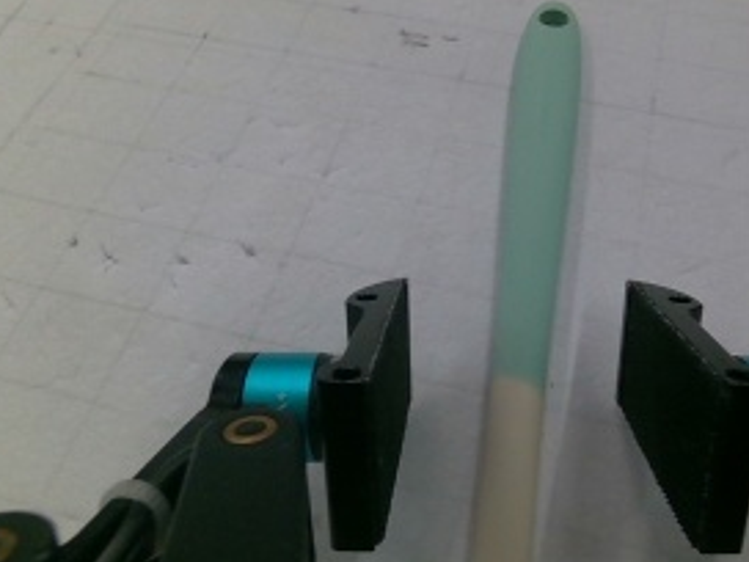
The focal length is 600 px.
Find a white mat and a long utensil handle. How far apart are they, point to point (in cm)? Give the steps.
White mat: pixel (125, 150), depth: about 14.0 cm
Long utensil handle: pixel (535, 219), depth: about 12.9 cm
Gap in the image plane: about 9.7 cm
Depth gap = 14.0 - 12.9 = 1.1 cm
Distance = sqrt(gap in the image plane^2 + depth gap^2) = sqrt(9.7^2 + 1.1^2) = 9.8 cm
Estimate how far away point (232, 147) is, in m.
0.141
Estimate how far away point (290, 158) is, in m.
0.139
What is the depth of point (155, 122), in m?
0.144
